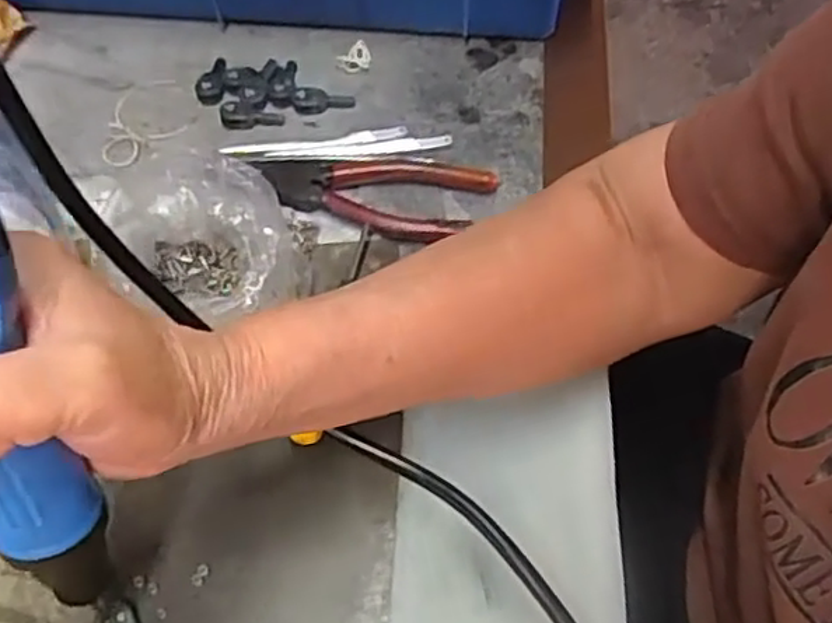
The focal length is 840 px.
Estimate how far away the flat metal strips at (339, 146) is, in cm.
46.6
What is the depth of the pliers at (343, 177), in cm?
45.2
